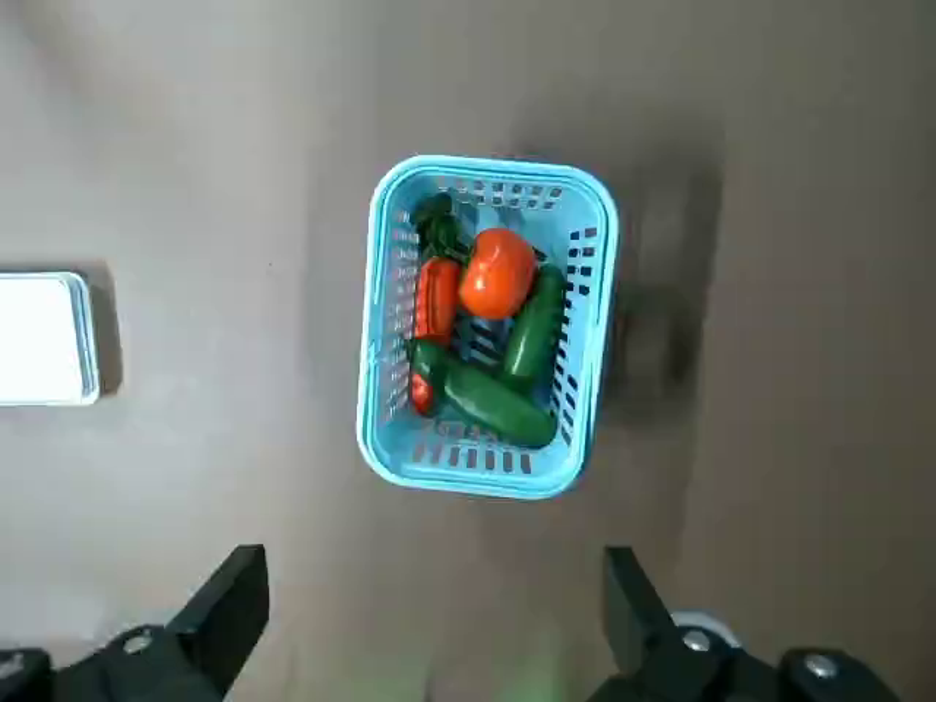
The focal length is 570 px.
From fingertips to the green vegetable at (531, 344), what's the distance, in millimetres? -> 425 mm.
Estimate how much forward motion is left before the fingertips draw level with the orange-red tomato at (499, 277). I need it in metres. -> 0.385 m.
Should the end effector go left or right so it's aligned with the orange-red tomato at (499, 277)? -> Right.
